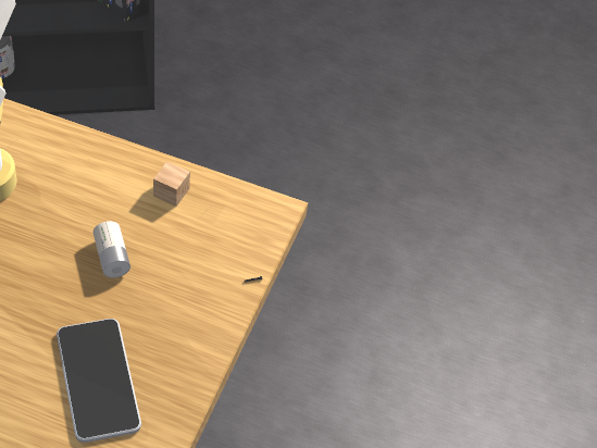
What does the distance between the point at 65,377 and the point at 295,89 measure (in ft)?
4.96

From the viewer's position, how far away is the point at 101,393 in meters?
1.31

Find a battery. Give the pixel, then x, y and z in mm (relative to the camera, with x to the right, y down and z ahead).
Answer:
(111, 249), at (-220, 30, 1403)

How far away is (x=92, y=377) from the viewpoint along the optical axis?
4.336 feet

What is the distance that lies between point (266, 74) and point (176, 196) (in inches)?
51.79

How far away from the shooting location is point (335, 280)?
2.41 m

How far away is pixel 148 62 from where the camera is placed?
2604mm

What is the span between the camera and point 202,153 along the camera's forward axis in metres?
2.59

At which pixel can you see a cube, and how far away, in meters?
(171, 184), 1.472 meters

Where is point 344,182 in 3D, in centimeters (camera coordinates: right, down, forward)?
(9.8, -9.0, 257.4)

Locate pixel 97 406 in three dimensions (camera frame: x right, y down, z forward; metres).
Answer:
(-0.220, 0.199, 1.300)

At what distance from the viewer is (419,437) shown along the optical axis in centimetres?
220.7

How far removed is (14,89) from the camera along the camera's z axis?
2639 millimetres

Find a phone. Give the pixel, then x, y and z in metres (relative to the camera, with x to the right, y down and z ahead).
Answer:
[98,381], at (-0.222, 0.174, 1.320)

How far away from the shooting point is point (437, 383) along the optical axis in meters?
2.28
